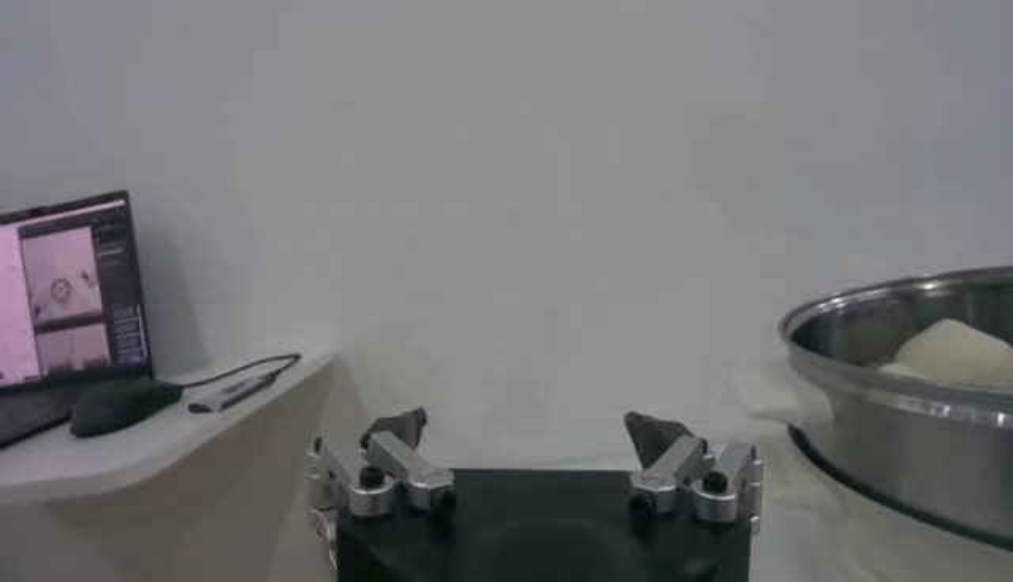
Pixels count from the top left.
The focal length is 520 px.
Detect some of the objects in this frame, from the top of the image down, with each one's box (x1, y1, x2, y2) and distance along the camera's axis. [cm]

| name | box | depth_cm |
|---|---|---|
| laptop | [0, 191, 152, 448] | 69.6 |
| metal steamer pot | [739, 267, 1013, 549] | 24.5 |
| black computer mouse | [70, 378, 182, 436] | 50.0 |

